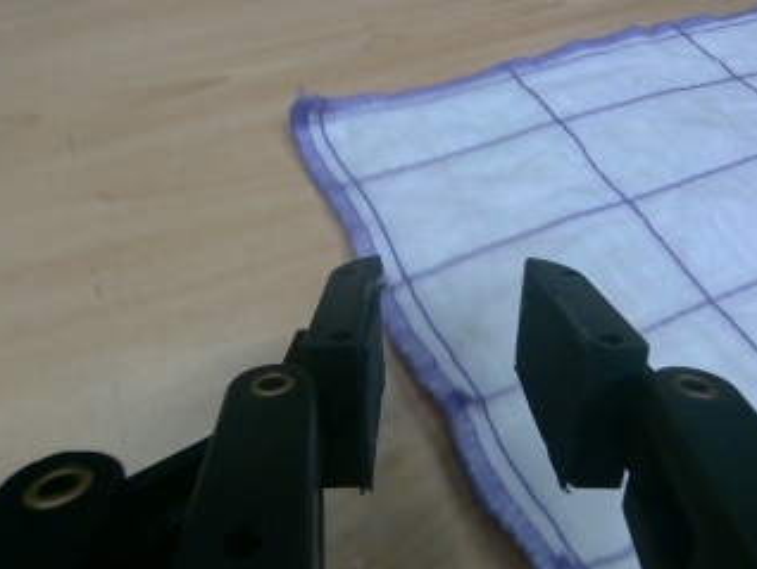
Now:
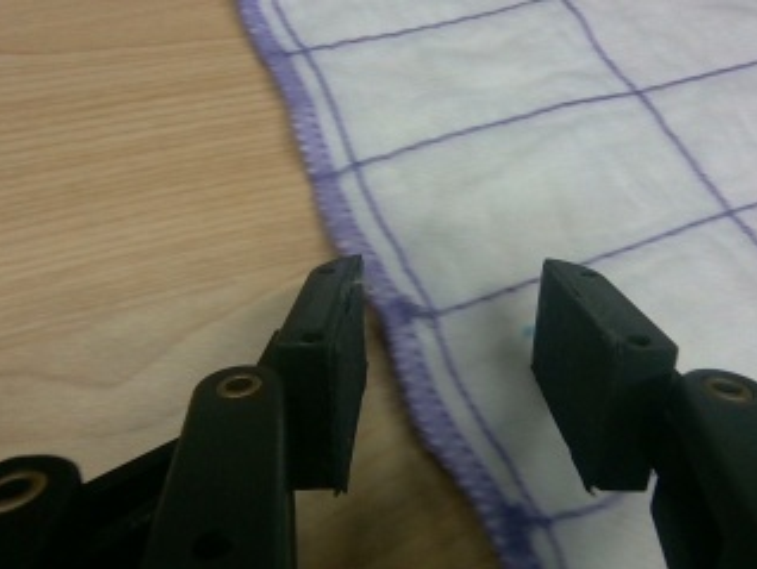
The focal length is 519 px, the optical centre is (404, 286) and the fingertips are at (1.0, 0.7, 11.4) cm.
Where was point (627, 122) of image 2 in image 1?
[621, 229]
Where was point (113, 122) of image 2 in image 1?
[209, 253]
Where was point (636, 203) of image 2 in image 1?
[634, 298]
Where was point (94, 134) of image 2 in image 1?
[195, 264]
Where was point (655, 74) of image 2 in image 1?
[641, 185]
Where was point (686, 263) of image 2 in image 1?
[677, 347]
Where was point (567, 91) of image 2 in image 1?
[571, 205]
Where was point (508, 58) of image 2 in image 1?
[520, 179]
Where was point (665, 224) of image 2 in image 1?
[658, 315]
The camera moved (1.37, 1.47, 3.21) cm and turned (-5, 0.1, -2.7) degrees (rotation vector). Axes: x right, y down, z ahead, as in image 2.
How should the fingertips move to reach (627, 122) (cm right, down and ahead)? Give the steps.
In image 1: (621, 229)
Lens distortion: small
Without the rotation = (621, 229) rotated by (5, -0.1, 2.7) degrees = (626, 193)
Disparity in y = 193 - 122 = 71 px
Pixels from centre = 193 - 286 = -93 px
Depth = (focal length · move down - pixels from centre · move ahead) / disparity = (519 · 1.47 - (-93) · 3.21) / 71 = (762.93 - (-298.53)) / 71 = 1061.46 / 71 = 15.0 cm
Right of the camera = (x - centre x) · depth / focal length = (627 - 404) · 15.0 / 519 = 6.4 cm
Down from the camera = (y - centre y) · depth / focal length = (122 - 286) · 15.0 / 519 = -4.7 cm
From the fingertips = (right, down, depth) - fingertips = (6.4, -4.7, 15.0) - (1.0, 0.7, 11.4) = (5.4, -5.4, 3.6) cm
Between the fingers? no
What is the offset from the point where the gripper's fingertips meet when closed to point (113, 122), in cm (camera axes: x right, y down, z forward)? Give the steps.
In image 1: (209, 253)
Lens distortion: small
Without the rotation = (209, 253) rotated by (5, -0.1, 2.7) degrees = (209, 198)
Disparity in x = 209 - 113 = 96 px
Pixels from centre = 209 - 404 = -195 px
Depth = (focal length · move right - pixels from centre · move ahead) / disparity = (519 · 1.37 - (-195) · 3.21) / 96 = (711.03 - (-625.95)) / 96 = 1336.98 / 96 = 13.9 cm
Right of the camera ≈ -7.9 cm
Down from the camera ≈ -4.5 cm
From the fingertips = (right, down, depth) - fingertips = (-7.9, -4.5, 13.9) - (1.0, 0.7, 11.4) = (-8.9, -5.2, 2.5) cm
Between the fingers? no
